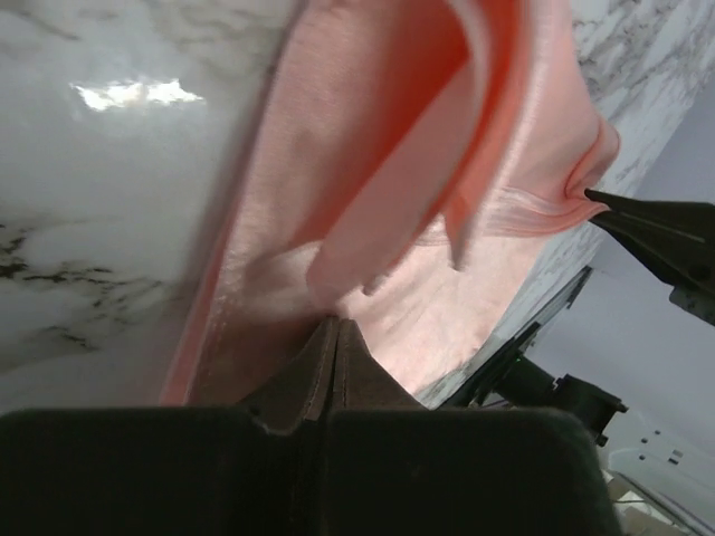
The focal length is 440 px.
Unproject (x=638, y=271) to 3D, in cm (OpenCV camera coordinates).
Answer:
(46.1, -0.2, 71.8)

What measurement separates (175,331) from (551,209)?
8.19 inches

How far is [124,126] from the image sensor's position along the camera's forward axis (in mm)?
66

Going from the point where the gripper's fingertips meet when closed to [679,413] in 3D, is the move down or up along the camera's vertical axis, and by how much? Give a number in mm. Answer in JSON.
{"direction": "down", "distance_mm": 227}

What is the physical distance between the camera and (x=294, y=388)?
86mm

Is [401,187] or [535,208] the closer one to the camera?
[401,187]

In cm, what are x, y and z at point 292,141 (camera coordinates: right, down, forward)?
(-1.4, -2.8, 9.1)

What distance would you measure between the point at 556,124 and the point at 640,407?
31.79 inches

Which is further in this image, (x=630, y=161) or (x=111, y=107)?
(x=630, y=161)

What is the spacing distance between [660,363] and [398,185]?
2.727ft

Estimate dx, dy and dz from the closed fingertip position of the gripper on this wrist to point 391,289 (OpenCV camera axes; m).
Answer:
(0.018, -0.012, 0.021)

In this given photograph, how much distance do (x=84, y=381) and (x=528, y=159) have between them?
7.14 inches

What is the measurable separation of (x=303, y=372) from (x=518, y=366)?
1.749ft

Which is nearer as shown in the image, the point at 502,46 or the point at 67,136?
the point at 67,136

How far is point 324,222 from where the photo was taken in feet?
0.375

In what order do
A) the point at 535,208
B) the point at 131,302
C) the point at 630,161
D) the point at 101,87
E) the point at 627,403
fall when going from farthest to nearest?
1. the point at 627,403
2. the point at 630,161
3. the point at 535,208
4. the point at 131,302
5. the point at 101,87

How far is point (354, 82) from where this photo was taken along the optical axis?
95 millimetres

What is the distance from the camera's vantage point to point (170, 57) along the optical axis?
0.065 m

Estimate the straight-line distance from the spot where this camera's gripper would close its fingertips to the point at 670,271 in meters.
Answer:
0.206

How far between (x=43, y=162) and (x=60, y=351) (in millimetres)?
37

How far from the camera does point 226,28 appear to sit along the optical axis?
0.069 metres

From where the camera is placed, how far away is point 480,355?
437mm

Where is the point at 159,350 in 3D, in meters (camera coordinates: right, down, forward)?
(-0.046, 0.017, 0.099)

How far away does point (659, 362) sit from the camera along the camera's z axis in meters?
0.744

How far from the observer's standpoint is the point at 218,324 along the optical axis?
0.106 m

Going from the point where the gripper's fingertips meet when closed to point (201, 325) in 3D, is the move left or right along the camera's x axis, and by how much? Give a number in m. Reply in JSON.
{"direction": "left", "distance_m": 0.031}

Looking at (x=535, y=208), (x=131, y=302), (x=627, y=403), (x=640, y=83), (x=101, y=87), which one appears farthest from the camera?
(x=627, y=403)
